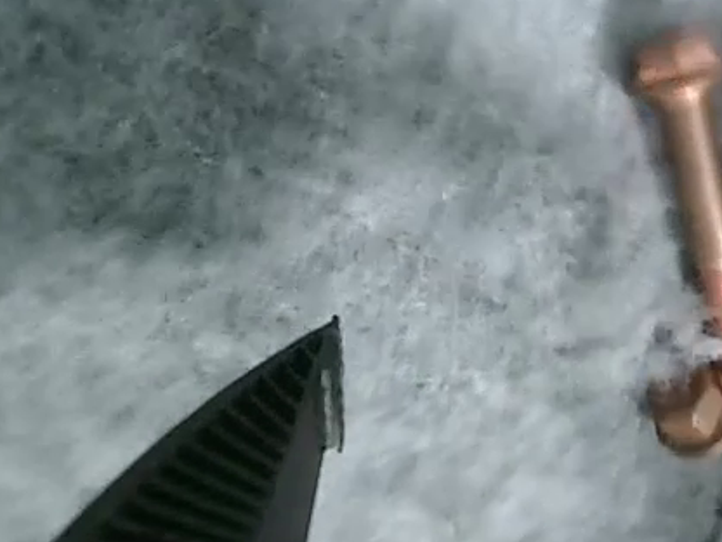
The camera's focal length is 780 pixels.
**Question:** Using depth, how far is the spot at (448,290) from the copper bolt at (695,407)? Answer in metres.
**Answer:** Somewhere around 0.052 m.

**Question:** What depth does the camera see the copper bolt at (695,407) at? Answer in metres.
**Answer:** Approximately 0.148 m.

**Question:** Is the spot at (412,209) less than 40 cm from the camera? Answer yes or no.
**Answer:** yes

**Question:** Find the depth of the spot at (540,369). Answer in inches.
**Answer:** About 6.0 in from the camera.

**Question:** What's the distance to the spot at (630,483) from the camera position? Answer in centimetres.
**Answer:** The depth is 16.0 cm.

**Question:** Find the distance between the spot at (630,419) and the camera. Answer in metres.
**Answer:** About 0.158 m from the camera.

